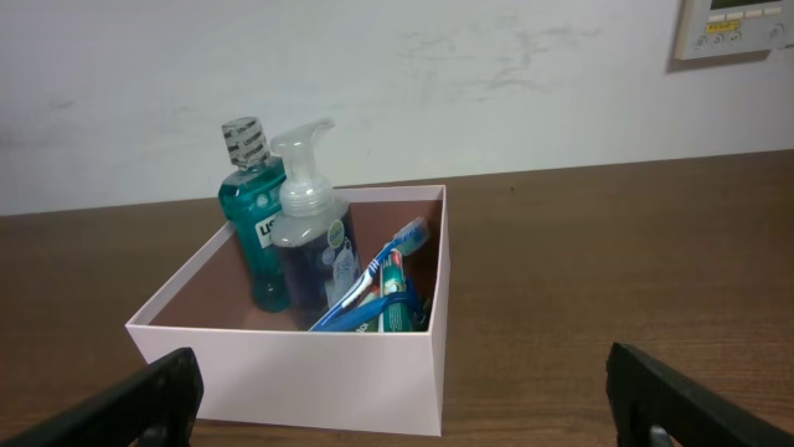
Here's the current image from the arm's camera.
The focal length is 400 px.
The left/right displacement of the white cap located at 243,134 relative to the tool tip is 125 mm to the left.
The fingertips would draw even with the white cap located at 243,134 after a forward move of 257 mm.
The toothbrush lies ahead of the gripper tips, along the gripper axis, by 275 mm.
The left/right displacement of the toothbrush relative to the tool tip is 16 mm to the right.
